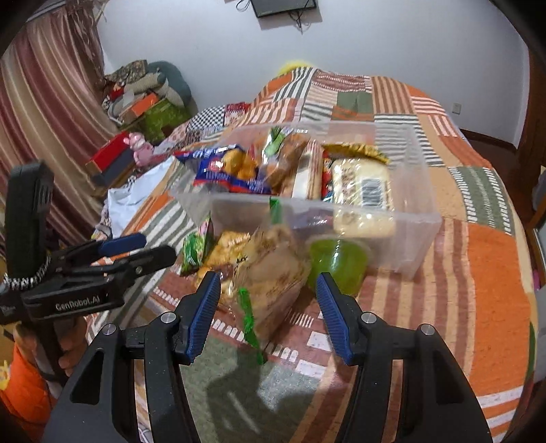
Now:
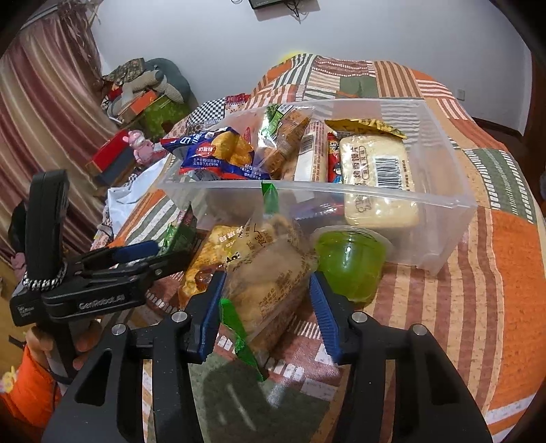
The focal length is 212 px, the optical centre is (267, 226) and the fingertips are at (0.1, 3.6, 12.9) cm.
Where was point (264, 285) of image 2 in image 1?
[268, 282]
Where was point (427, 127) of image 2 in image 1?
[411, 152]
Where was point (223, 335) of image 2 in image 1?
[228, 325]
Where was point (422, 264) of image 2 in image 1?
[399, 269]
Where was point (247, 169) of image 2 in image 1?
[251, 183]
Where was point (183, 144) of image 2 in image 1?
[195, 158]
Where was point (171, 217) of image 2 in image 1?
[177, 221]
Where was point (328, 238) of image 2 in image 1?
[320, 245]
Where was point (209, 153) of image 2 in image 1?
[220, 168]
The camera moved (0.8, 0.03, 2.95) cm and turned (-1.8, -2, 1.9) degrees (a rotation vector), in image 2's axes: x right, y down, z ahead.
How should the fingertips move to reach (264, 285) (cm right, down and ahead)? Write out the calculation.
Match in image 1: (268, 282)
Lens distortion: too large to triangulate
Depth ~ 10.0 cm
Right of the camera = (x - centre x) * depth / focal length = (264 - 267) * 10.0 / 212 = -0.1 cm
Down from the camera = (y - centre y) * depth / focal length = (285 - 226) * 10.0 / 212 = 2.8 cm
Offset = (right, down, depth) - fingertips = (-0.1, 2.8, 10.0) - (0.1, 3.6, 12.9) = (-0.2, -0.8, -2.9) cm
If I closed now, would that point be between the fingertips? maybe
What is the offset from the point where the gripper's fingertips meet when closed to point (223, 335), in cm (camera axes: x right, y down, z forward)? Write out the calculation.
Match in image 1: (228, 325)
Lens distortion: too large to triangulate
Depth ~ 13.4 cm
Right of the camera ~ -3.1 cm
Down from the camera ~ 7.8 cm
Offset = (right, down, depth) - fingertips = (-3.1, 7.8, 13.4) - (0.1, 3.6, 12.9) = (-3.2, 4.2, 0.5) cm
If I closed now, would that point be between the fingertips? no
